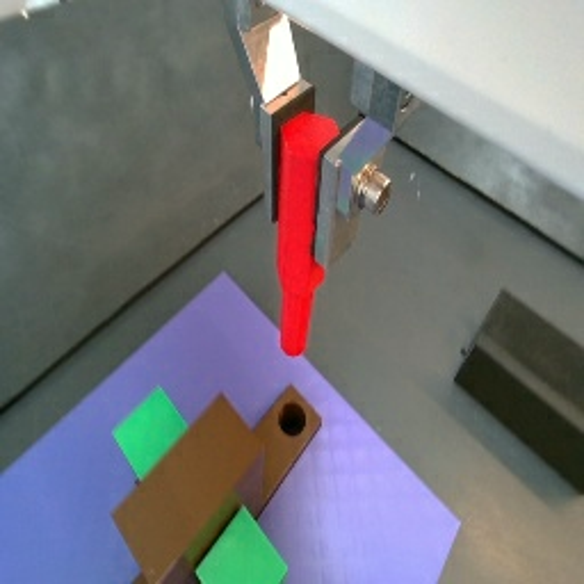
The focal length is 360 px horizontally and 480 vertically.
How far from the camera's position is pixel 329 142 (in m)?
0.13

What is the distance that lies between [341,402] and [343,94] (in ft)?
1.30

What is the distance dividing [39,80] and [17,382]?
0.640ft

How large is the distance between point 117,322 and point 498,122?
0.35 meters

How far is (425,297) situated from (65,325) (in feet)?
1.18

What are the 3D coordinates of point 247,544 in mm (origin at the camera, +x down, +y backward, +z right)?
(87, -165, -17)

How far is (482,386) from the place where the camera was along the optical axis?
320 mm

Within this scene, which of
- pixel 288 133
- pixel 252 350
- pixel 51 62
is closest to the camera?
pixel 288 133

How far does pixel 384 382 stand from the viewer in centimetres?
33.7

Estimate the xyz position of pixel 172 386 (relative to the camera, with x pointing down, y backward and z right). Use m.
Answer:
(0.050, -0.260, -0.082)

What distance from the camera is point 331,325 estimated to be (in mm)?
365

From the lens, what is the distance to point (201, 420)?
16.6 cm

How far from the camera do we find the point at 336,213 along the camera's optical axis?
129mm

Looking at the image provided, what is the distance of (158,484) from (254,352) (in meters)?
0.14

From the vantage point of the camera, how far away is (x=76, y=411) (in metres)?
0.25

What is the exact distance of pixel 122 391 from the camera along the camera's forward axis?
0.26m

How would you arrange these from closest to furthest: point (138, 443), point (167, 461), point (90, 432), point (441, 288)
point (167, 461), point (138, 443), point (90, 432), point (441, 288)

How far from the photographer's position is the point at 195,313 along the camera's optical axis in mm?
294

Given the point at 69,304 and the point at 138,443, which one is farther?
the point at 69,304

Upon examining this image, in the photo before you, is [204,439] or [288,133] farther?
[204,439]

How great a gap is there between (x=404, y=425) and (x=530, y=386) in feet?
0.34

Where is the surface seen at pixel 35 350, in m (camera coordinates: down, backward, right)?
(0.036, -0.306, -0.216)

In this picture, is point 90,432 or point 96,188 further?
point 96,188
